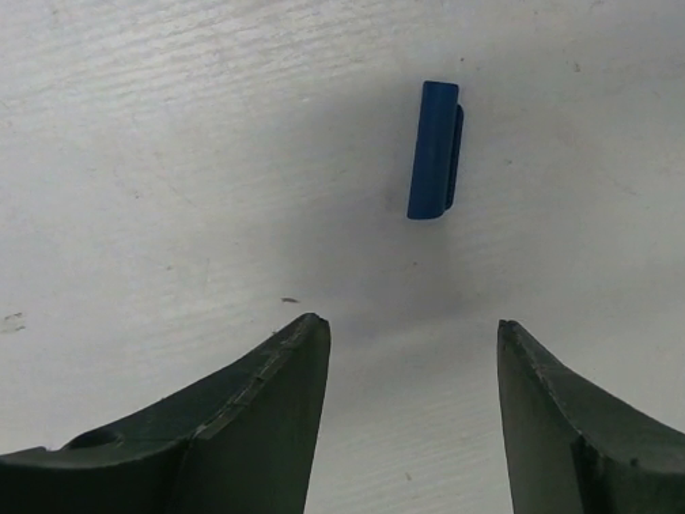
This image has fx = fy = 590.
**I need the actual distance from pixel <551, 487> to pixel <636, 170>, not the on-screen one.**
Close to 146 mm.

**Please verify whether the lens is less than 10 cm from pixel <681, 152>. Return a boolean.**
False

